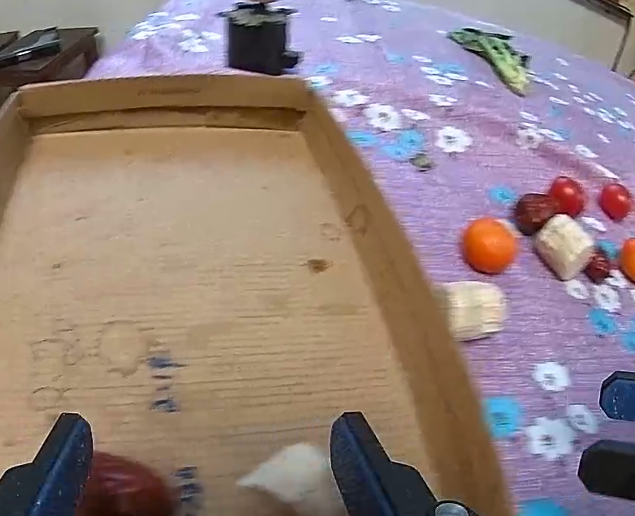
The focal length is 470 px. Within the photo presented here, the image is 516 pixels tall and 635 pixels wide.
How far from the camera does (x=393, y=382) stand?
20.2cm

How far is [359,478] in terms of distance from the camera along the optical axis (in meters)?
0.095

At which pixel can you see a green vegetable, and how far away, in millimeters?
(498, 55), 534 millimeters

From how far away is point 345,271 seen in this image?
0.243 metres

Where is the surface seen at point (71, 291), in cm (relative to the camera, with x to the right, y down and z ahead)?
(-11.1, 1.4, 19.2)

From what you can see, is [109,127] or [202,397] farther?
[109,127]

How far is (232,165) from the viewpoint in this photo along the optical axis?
28.6 cm

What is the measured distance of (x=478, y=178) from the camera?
341mm

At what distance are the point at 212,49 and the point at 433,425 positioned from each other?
0.401 meters

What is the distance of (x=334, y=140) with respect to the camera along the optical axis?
287mm

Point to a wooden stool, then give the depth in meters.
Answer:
[4, 66], 1.022 meters

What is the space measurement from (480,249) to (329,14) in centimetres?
46.7

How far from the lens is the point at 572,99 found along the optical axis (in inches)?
21.44

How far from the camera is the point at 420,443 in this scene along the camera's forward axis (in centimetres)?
18.2

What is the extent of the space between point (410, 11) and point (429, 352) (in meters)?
0.642

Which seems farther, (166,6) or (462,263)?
(166,6)

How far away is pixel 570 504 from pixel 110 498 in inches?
7.62

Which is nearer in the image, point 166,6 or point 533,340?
point 533,340

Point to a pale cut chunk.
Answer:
(298, 481)

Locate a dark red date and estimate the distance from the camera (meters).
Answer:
(126, 510), 0.114 meters

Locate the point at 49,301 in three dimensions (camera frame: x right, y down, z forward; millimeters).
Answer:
(-119, 18, 186)
